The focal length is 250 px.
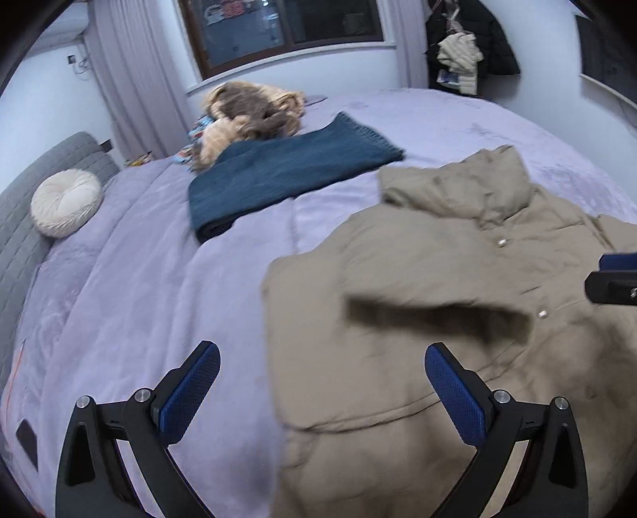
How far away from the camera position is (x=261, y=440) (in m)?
0.165

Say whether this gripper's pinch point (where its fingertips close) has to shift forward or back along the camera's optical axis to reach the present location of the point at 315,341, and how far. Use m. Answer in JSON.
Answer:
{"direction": "forward", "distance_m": 0.073}

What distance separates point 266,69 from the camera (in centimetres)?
120.4

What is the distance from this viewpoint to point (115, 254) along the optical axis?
38.6 centimetres

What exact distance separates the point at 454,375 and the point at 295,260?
0.709 feet

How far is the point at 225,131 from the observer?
1.657 ft

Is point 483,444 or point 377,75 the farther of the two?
point 377,75

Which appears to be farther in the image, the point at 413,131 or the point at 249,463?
the point at 413,131

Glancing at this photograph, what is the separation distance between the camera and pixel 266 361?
0.715ft

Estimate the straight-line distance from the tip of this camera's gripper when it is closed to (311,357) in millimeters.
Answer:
73

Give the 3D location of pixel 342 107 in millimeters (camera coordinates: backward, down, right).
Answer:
(-832, -666, 86)

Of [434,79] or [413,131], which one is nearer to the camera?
[413,131]

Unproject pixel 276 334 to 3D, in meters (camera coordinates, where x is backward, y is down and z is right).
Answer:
(-0.211, 0.054, -0.039)

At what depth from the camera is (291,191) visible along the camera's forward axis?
0.408m

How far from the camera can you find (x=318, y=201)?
389mm

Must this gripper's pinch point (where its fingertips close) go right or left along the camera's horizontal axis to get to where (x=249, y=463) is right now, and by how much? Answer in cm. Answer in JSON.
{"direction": "left", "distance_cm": 5.8}

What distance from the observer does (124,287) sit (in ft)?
1.047

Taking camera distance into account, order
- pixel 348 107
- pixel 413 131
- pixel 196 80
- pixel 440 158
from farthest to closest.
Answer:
pixel 196 80
pixel 348 107
pixel 413 131
pixel 440 158

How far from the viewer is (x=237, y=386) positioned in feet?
0.660

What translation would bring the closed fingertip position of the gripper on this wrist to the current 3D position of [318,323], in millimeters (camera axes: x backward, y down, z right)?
(-84, 9, -2)

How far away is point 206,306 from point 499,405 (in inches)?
11.39

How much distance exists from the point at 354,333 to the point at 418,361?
0.194 ft

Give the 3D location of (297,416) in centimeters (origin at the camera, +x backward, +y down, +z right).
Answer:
(-16.3, 10.7, -1.8)

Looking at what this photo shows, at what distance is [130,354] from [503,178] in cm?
54.8

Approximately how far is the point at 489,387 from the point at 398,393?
0.244 ft

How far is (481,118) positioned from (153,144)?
1995mm

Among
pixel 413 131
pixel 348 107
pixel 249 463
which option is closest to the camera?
pixel 249 463
